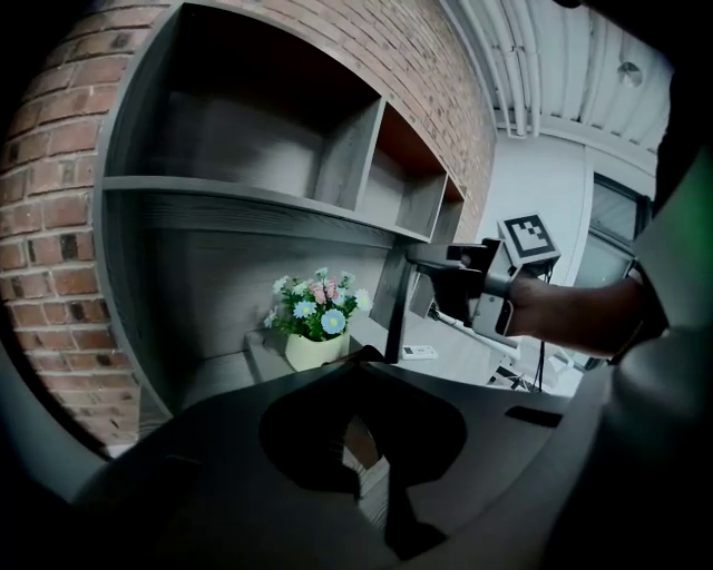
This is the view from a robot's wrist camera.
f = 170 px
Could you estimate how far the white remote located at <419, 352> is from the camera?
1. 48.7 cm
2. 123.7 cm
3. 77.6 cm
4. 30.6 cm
1. 48.7 cm
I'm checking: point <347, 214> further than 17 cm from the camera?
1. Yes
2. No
1. Yes
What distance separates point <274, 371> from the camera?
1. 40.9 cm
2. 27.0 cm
2. 27.0 cm
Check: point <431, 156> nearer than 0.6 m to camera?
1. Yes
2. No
1. Yes
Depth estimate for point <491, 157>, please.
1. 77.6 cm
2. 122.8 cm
2. 122.8 cm
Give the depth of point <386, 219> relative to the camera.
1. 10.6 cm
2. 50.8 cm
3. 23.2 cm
2. 50.8 cm
